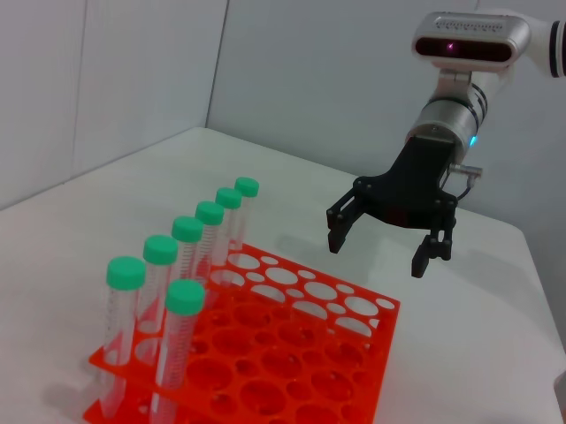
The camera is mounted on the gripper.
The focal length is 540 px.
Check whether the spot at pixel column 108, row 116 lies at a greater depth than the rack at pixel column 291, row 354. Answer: yes
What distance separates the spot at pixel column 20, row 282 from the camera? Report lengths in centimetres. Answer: Looking through the camera, the spot at pixel column 20, row 282 is about 44.8 centimetres away.
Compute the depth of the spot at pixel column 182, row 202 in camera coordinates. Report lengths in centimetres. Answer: Relative to the camera, the spot at pixel column 182, row 202 sits at a depth of 65.8 centimetres.
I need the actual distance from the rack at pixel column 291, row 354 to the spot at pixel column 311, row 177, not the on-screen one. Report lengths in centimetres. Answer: The straight-line distance between the rack at pixel column 291, row 354 and the spot at pixel column 311, row 177 is 51.8 centimetres.
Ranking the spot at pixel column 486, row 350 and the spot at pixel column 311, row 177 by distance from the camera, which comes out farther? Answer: Comparing the spot at pixel column 311, row 177 and the spot at pixel column 486, row 350, the more distant object is the spot at pixel column 311, row 177.
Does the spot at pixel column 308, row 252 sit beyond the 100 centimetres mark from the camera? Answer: no
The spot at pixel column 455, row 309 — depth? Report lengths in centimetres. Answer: The distance from the camera to the spot at pixel column 455, row 309 is 59.5 centimetres.
